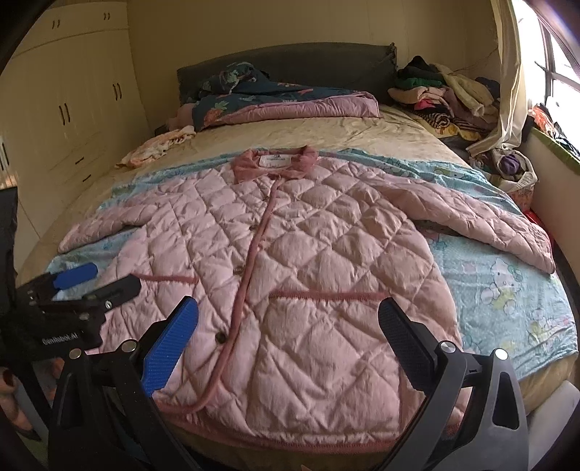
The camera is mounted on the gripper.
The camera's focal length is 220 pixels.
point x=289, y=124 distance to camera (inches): 42
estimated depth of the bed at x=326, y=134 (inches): 34
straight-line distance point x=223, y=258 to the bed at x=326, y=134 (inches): 31
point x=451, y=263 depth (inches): 11
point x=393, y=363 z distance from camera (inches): 7
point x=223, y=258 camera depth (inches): 12
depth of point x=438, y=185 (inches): 16
